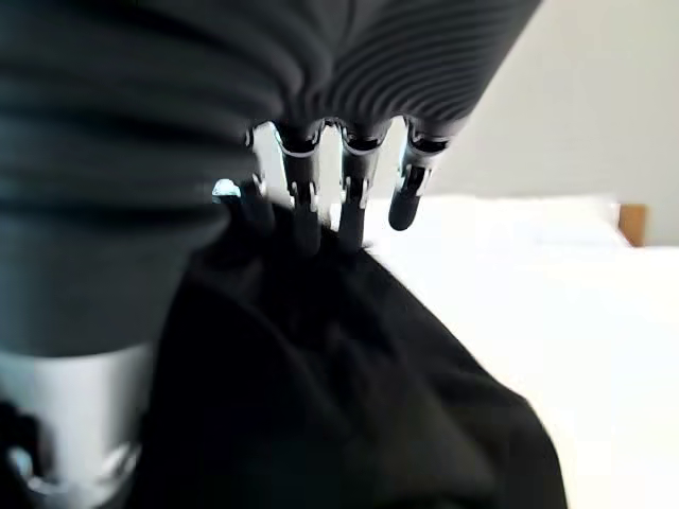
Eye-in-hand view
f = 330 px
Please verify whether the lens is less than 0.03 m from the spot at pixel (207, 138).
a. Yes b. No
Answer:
b. No
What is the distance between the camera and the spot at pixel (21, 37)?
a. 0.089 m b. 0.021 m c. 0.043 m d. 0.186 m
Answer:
c. 0.043 m
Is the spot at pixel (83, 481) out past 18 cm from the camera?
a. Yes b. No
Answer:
b. No
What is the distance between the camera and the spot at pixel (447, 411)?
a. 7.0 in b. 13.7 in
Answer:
a. 7.0 in
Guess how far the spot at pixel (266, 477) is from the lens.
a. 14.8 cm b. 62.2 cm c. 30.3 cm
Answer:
a. 14.8 cm
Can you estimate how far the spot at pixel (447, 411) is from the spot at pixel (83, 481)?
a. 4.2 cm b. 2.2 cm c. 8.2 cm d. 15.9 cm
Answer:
d. 15.9 cm
